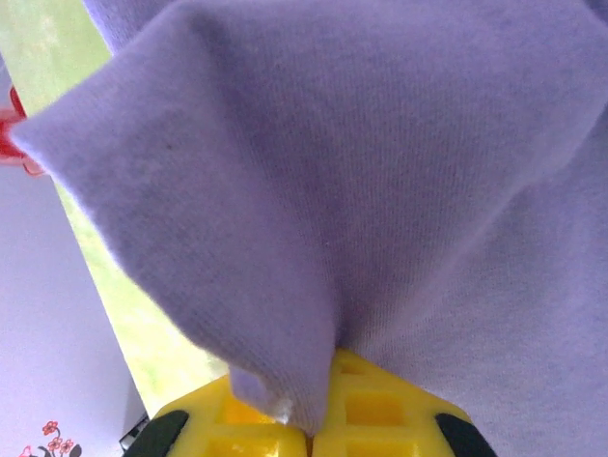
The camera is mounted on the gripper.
<question>is pixel (68, 236) closer than 50 cm to the camera
Options: No | Yes</question>
<answer>Yes</answer>
<question>Tell me the distance from the camera to pixel (405, 421).
Options: 15.5 cm | 24.6 cm | 6.2 cm | 9.8 cm</question>
<answer>6.2 cm</answer>
<question>Compute the norm of the vector from pixel (405, 421) to pixel (312, 29).
Options: 4.4 cm | 7.6 cm | 2.6 cm</question>
<answer>7.6 cm</answer>
<question>What's the distance to pixel (93, 292) from the camera position?
Options: 34.9 cm | 68.1 cm | 133.1 cm</question>
<answer>34.9 cm</answer>
<question>dist pixel (33, 304) to pixel (442, 364)?
Options: 33.0 cm | 19.1 cm | 11.1 cm | 6.4 cm</question>
<answer>33.0 cm</answer>
<question>how far is pixel (93, 292) from pixel (181, 129) in real life
Options: 34.2 cm | 19.3 cm | 60.8 cm</question>
<answer>34.2 cm</answer>
<question>Which one's nearer, pixel (181, 129) or pixel (442, 364)?
Options: pixel (442, 364) | pixel (181, 129)</question>
<answer>pixel (181, 129)</answer>
<question>What's the depth of pixel (33, 304) in this frame?
Options: 21.1 cm | 30.9 cm</question>
<answer>30.9 cm</answer>
